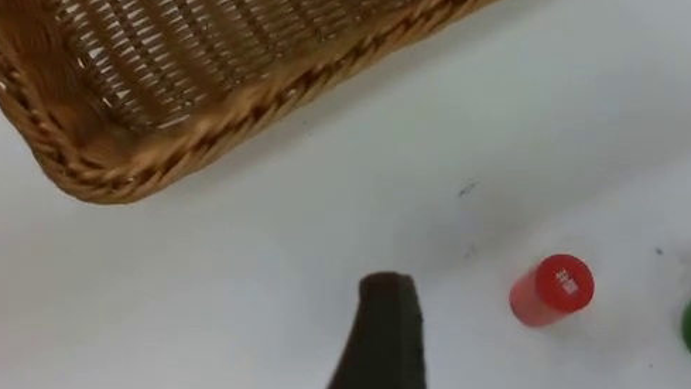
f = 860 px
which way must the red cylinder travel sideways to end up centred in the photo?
left
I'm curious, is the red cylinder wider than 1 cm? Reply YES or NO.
YES
